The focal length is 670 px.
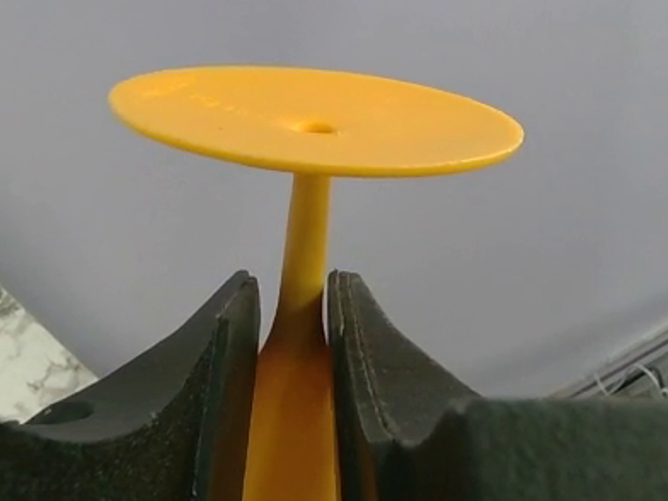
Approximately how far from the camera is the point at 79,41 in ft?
2.438

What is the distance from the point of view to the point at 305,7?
707 mm

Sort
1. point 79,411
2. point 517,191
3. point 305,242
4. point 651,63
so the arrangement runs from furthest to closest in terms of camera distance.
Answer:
point 517,191
point 651,63
point 305,242
point 79,411

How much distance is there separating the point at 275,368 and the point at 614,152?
730 millimetres

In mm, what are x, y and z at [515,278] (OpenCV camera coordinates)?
(229, 35, 852)

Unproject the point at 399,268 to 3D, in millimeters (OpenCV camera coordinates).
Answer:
(82, 22, 848)

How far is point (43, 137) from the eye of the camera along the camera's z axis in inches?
31.25

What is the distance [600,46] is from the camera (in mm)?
710

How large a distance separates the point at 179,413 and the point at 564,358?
2.969ft

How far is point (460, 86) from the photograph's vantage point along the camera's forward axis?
0.738 metres

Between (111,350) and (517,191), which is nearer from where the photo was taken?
(517,191)

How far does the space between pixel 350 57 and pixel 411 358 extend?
674 millimetres

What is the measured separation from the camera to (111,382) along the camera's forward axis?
0.288 feet

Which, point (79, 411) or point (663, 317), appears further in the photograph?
point (663, 317)

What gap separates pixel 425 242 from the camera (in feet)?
2.725

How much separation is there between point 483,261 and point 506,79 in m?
0.231

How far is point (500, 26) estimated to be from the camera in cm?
70.6

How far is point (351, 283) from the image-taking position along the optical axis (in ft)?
0.437

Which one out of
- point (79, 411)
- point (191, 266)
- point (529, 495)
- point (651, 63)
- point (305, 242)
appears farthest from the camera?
point (191, 266)

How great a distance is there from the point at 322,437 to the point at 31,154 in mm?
780

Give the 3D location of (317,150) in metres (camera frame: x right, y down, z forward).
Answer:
(-0.003, -0.019, 0.123)

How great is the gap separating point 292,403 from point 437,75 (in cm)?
65.3
